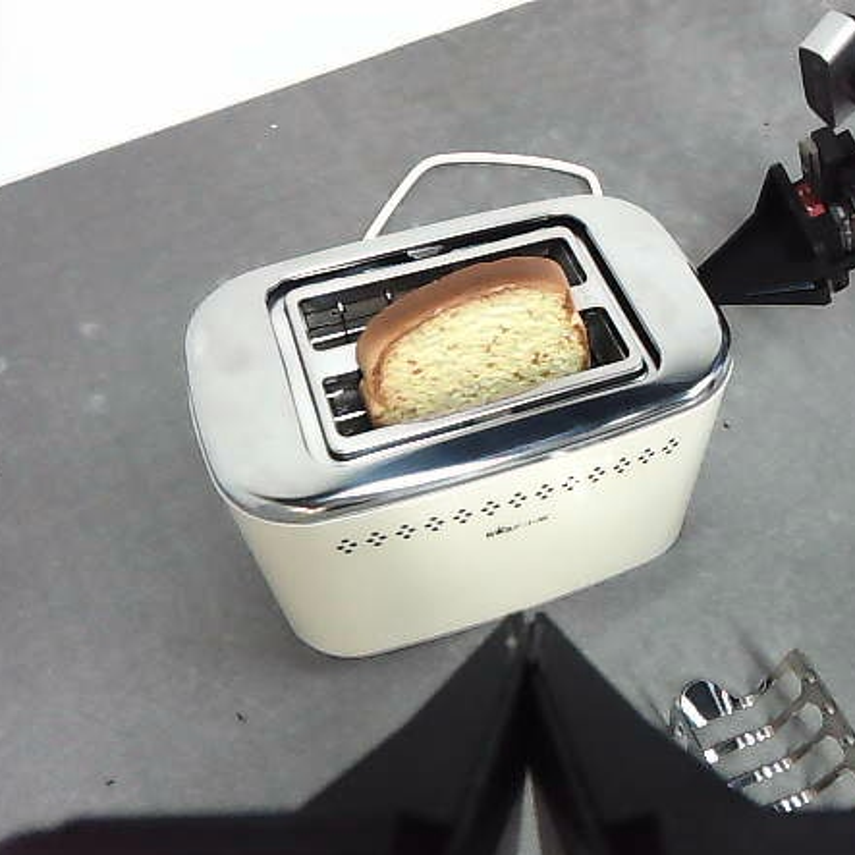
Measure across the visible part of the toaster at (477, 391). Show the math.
Real span ≈ 24.4 cm
Endpoints: (236, 522), (693, 275)
Span in pixels = sqrt((693 - 236)^2 + (522 - 275)^2) = 519 px
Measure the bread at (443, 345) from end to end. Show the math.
Real span ≈ 9.6 cm
Endpoints: (363, 372), (572, 303)
Span in pixels = sqrt((572 - 363)^2 + (372 - 303)^2) = 220 px
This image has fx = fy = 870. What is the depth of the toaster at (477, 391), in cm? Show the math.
Distance from the camera = focal length * real span / span in pixels = 870 * 24.4 / 519 = 40.9 cm
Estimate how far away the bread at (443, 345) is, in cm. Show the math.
Distance from the camera = focal length * real span / span in pixels = 870 * 9.6 / 220 = 38.0 cm
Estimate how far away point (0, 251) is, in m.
0.692
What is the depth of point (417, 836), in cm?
6.3
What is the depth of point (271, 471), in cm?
36.7
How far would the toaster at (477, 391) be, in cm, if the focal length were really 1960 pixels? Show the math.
Distance from the camera = focal length * real span / span in pixels = 1960 * 24.4 / 519 = 92.1 cm
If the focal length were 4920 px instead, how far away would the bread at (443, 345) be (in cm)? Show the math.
Distance from the camera = focal length * real span / span in pixels = 4920 * 9.6 / 220 = 214.7 cm
